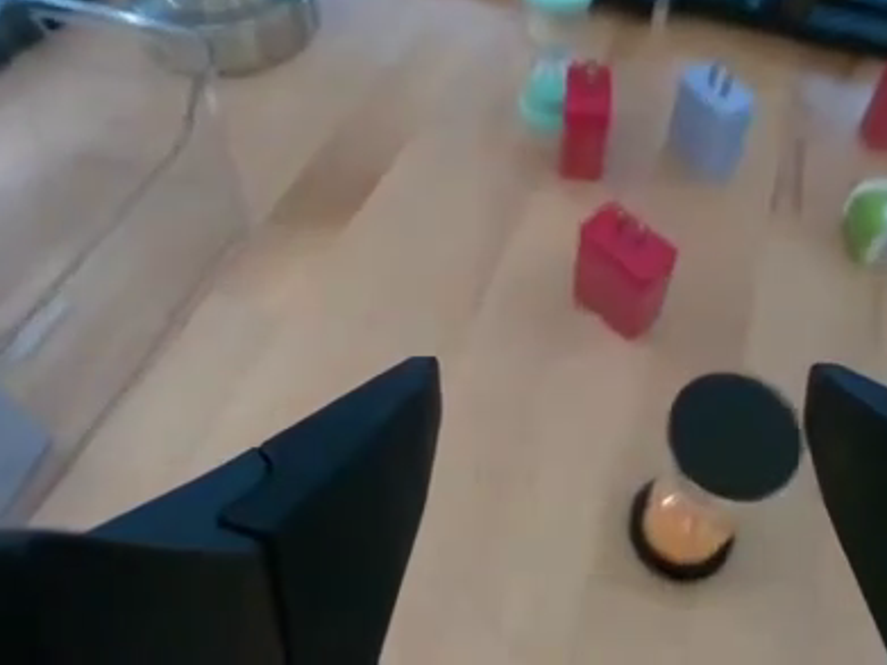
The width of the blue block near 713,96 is 49 mm.
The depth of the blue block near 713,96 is 437 mm.
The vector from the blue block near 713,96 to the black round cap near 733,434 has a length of 247 mm.
